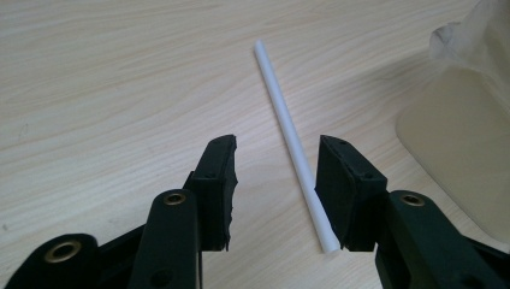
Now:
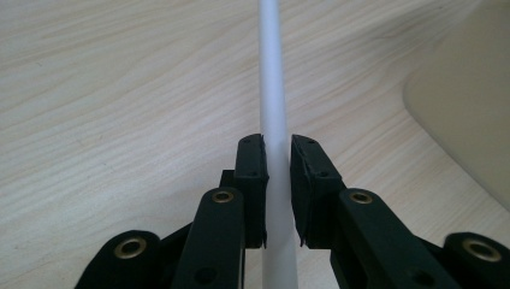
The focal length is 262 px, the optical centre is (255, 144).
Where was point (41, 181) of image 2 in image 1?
[124, 176]
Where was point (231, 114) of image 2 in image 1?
[262, 135]
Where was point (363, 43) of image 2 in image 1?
[366, 83]
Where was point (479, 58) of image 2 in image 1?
[447, 105]
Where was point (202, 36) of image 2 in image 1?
[240, 72]
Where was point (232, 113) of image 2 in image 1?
[263, 134]
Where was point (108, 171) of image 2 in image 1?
[172, 172]
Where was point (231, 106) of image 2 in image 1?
[262, 128]
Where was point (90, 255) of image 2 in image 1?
hidden
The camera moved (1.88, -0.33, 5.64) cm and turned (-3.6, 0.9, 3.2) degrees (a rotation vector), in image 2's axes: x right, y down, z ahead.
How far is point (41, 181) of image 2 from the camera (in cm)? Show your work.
Match in image 1: (124, 176)
Lens distortion: small
Without the rotation = (124, 176) rotated by (3.6, -0.9, -3.2) degrees = (121, 167)
Shift in x = 121 − 41 = 80 px
Pixels from centre = 121 − 255 = -134 px
Depth = (focal length × move right − pixels from centre × move ahead) / shift = (262 × 1.88 − (-134) × 5.64) / 80 = (492.56 − (-755.76)) / 80 = 1248.32 / 80 = 15.6 cm
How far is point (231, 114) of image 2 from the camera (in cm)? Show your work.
Match in image 1: (262, 135)
Lens distortion: small
Without the rotation = (262, 135) rotated by (3.6, -0.9, -3.2) degrees = (257, 118)
Shift in x = 257 − 231 = 26 px
Pixels from centre = 257 − 255 = 2 px
Depth = (focal length × move right − pixels from centre × move ahead) / shift = (262 × 1.88 − 2 × 5.64) / 26 = (492.56 − 11.28) / 26 = 481.28 / 26 = 18.5 cm
